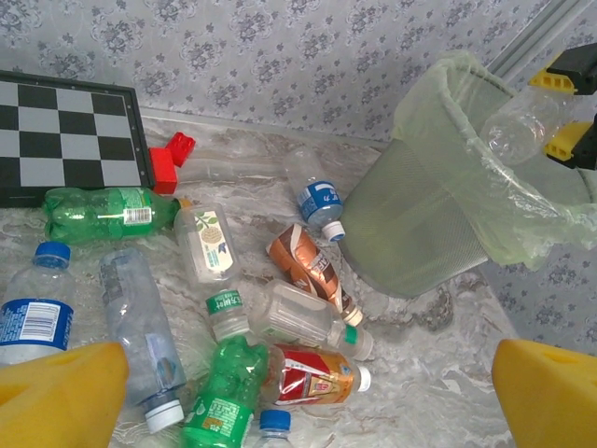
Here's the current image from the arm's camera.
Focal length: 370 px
Approach-axis distance from fingertips to the white cap at [166, 414], please. Tell me briefly. 15cm more.
Approach-axis distance from fingertips to the green bottle at [108, 214], please. Tell me briefly. 29cm more.
For alignment with the white cap at [166, 414], what lateral step should the arm take? Tell me briefly. Something like 13cm to the left.
Can you see if the green bottle at [108, 214] is left of the fingertips? Yep.
